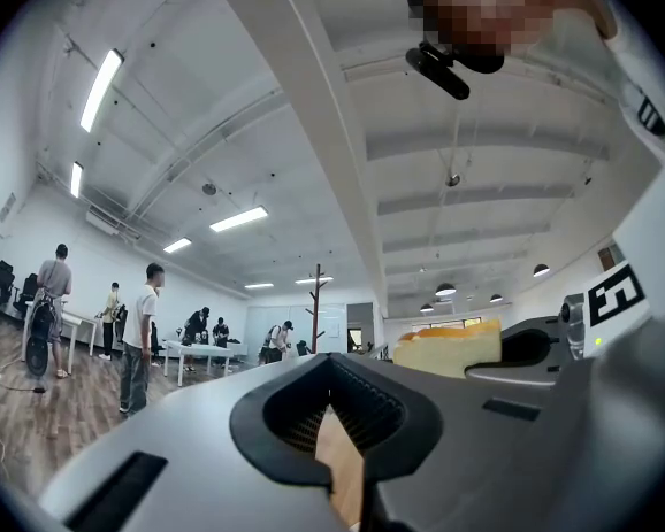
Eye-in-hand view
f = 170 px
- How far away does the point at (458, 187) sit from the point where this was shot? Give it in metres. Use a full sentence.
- The camera depth at the point at (458, 187) is 2.87 m.
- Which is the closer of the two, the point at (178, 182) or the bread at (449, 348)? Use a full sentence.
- Out of the point at (178, 182) and the bread at (449, 348), closest to the camera is the bread at (449, 348).
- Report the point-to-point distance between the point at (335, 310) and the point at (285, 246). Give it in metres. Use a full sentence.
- The point at (335, 310) and the point at (285, 246) are 2.70 m apart.
